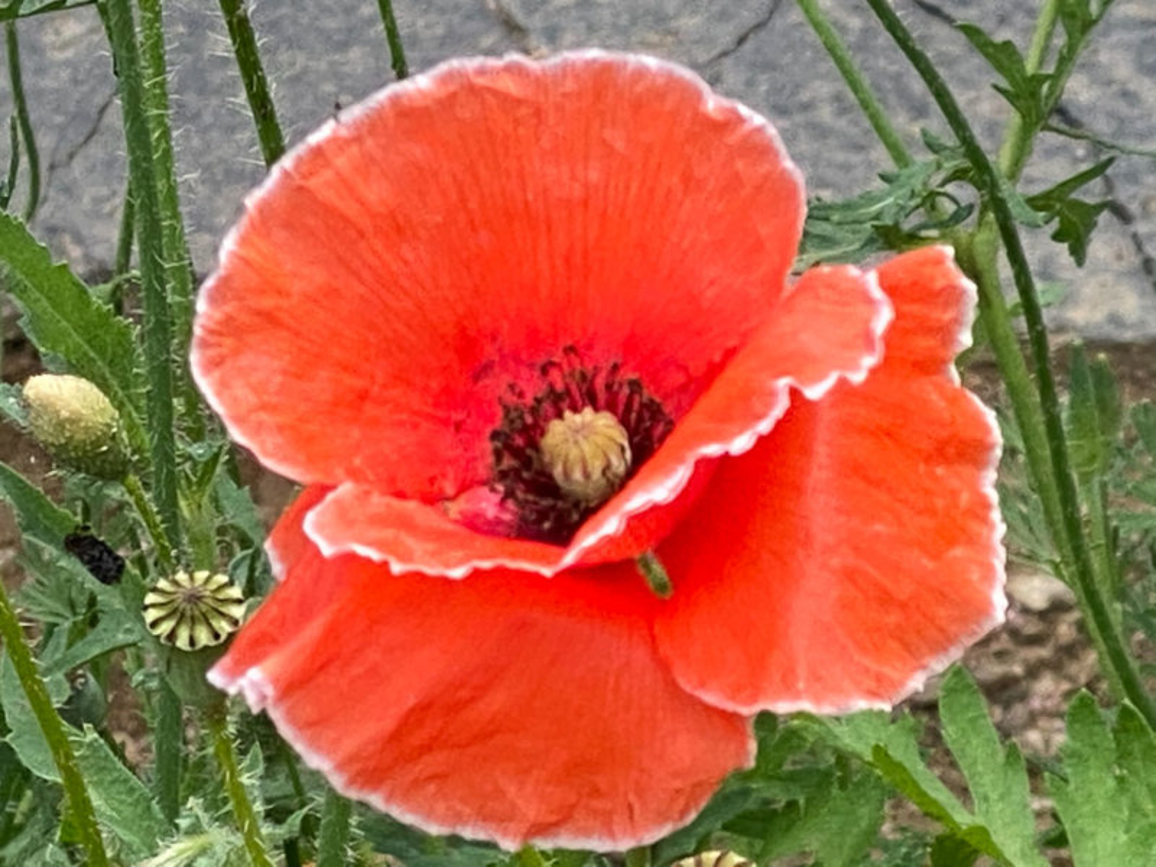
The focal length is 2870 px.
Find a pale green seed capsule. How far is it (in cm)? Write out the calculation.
Location: (75, 424)
Edges: (32, 377), (123, 476)
Apparent size = sqrt((123 - 32)^2 + (476 - 377)^2) = 134 px
True size: about 1.4 cm
Distance = focal length * true size / apparent size = 2870 * 1.4 / 134 = 30.0 cm
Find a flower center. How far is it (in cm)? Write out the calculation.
Location: (572, 444)
Edges: (515, 531), (629, 376)
Apparent size = sqrt((629 - 515)^2 + (531 - 376)^2) = 192 px
True size: about 1.9 cm
Distance = focal length * true size / apparent size = 2870 * 1.9 / 192 = 28.4 cm
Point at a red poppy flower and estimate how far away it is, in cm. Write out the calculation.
Location: (585, 451)
Edges: (291, 156), (840, 711)
Apparent size = sqrt((840 - 291)^2 + (711 - 156)^2) = 781 px
True size: about 7.0 cm
Distance = focal length * true size / apparent size = 2870 * 7.0 / 781 = 25.7 cm
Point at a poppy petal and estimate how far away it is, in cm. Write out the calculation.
Location: (487, 260)
Edges: (197, 377), (778, 148)
Apparent size = sqrt((778 - 197)^2 + (377 - 148)^2) = 625 px
True size: about 5.8 cm
Distance = focal length * true size / apparent size = 2870 * 5.8 / 625 = 26.6 cm
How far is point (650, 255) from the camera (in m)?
0.271
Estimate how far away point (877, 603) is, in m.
0.245
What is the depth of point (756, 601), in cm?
24.8
